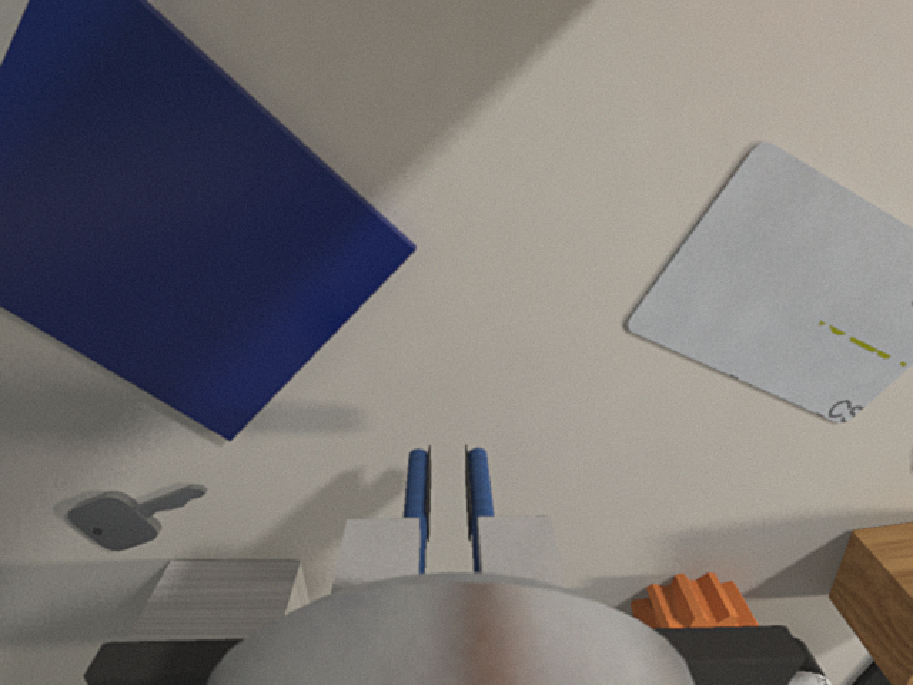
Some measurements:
The sideways and vertical offset from the gripper's axis to the key @ (x=127, y=517) is 0.111m to the left and 0.038m down.
Along the gripper's own axes, the tile @ (x=171, y=214) is offset from the fingertips by 0.064m to the left, 0.067m up and 0.012m forward.
To point right at the card @ (x=791, y=288), the image-frame shift for the gripper is up.
The remaining forward travel before the fingers are even with the key @ (x=127, y=517) is 0.014m.
The TCP must translate sideways to align with the card @ (x=791, y=288), by 0.093m to the right.
